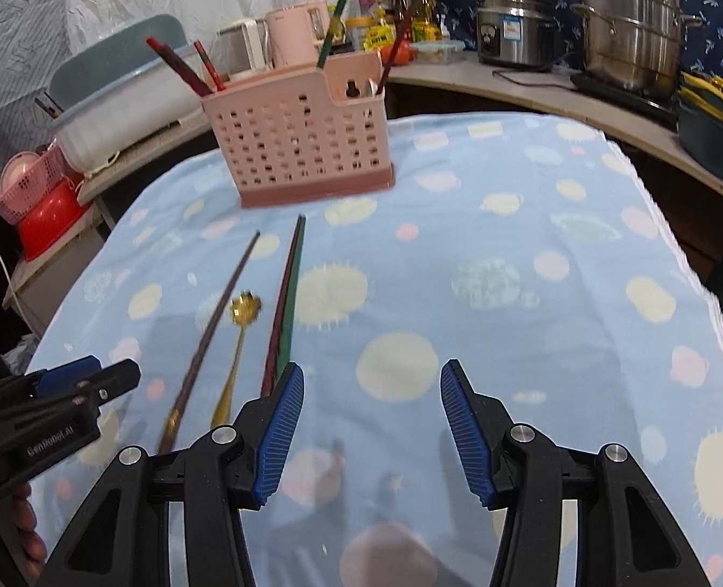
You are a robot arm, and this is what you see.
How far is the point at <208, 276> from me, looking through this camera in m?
0.299 meters

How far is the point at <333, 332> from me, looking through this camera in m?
0.231 meters

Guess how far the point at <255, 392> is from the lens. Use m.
0.206 meters

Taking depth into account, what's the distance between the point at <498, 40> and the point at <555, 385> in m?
0.962 meters

